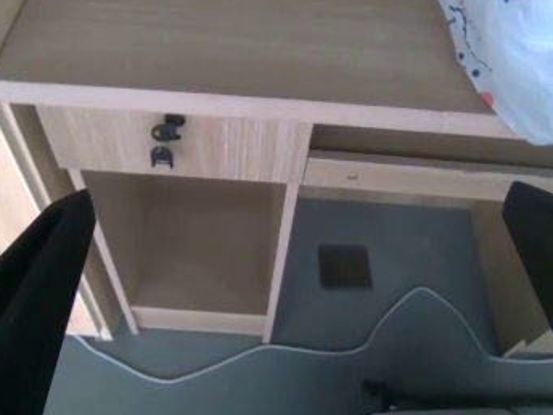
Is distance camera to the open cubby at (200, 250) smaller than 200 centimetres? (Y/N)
Y
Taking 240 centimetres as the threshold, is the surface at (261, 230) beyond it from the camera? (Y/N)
N
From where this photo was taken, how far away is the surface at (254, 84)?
52.6 centimetres
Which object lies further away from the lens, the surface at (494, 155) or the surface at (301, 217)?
The surface at (301, 217)
